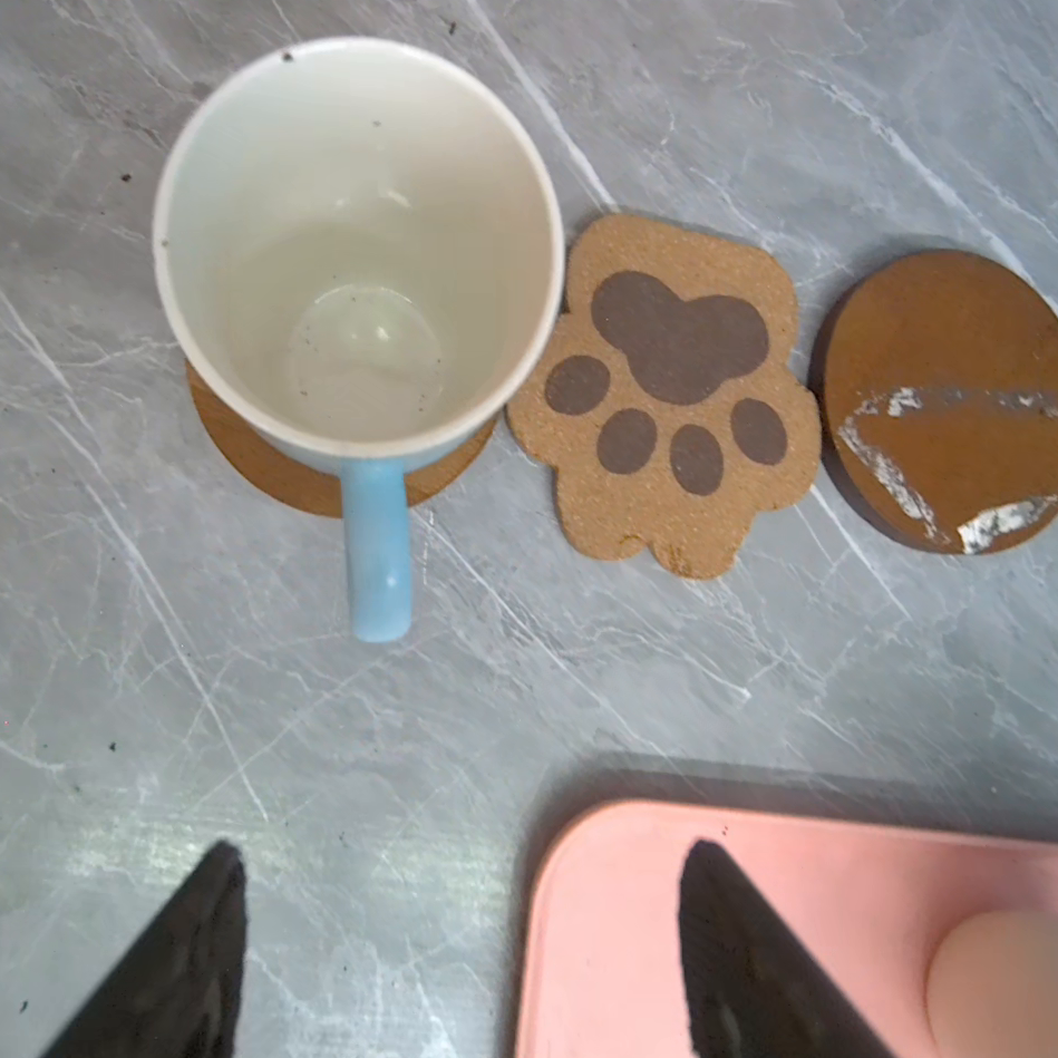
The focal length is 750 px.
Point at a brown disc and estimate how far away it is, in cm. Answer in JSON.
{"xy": [950, 369], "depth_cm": 28.3}
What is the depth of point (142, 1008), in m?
0.068
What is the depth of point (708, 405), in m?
0.274
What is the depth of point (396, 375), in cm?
25.1
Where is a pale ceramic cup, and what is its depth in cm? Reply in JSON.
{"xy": [392, 281], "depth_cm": 24.4}
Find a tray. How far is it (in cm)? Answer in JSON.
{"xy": [875, 931], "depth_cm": 26.0}
